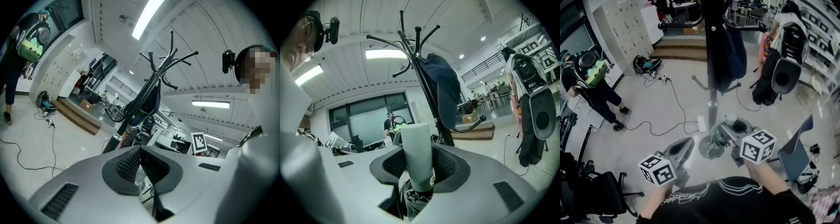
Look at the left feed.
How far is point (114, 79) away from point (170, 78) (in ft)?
20.780

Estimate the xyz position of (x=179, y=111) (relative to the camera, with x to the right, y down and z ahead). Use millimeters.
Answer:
(2348, -42, 3518)

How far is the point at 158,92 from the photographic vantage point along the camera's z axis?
335 mm

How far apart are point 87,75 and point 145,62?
2.639 metres

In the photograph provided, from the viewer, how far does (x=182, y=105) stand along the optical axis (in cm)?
298.7

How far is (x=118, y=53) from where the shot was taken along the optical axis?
1989 millimetres

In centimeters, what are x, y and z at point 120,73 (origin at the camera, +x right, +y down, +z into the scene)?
(-213.0, -438.7, 668.6)

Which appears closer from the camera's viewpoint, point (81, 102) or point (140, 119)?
point (140, 119)

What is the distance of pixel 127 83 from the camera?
6988mm

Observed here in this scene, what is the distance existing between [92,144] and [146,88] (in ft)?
5.940

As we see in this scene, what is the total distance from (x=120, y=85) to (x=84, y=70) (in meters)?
4.905

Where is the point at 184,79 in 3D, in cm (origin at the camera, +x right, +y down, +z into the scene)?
(139.7, -100.4, 170.2)

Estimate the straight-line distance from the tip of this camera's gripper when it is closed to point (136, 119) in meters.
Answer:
0.208

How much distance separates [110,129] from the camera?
2.672 meters

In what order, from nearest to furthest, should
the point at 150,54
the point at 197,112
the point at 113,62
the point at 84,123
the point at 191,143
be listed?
the point at 191,143 → the point at 150,54 → the point at 84,123 → the point at 197,112 → the point at 113,62

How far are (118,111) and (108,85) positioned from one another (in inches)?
165.56

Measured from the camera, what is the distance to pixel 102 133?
2.043 meters

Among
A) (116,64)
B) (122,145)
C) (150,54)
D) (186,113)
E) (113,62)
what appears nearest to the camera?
(150,54)

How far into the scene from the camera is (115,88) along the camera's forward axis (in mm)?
6658

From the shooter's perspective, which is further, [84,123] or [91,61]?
[91,61]

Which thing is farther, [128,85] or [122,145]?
[128,85]

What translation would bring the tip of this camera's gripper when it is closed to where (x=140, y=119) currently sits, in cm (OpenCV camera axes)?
(-0.4, -1.7, 20.3)

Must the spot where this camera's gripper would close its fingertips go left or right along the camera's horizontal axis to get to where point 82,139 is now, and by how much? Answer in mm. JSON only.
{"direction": "left", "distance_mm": 1373}

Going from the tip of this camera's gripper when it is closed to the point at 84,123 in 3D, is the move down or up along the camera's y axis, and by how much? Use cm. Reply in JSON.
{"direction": "down", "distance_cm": 29.5}

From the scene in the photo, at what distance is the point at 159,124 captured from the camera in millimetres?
2659

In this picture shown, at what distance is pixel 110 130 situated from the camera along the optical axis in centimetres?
265.1

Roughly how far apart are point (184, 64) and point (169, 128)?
9.864 feet
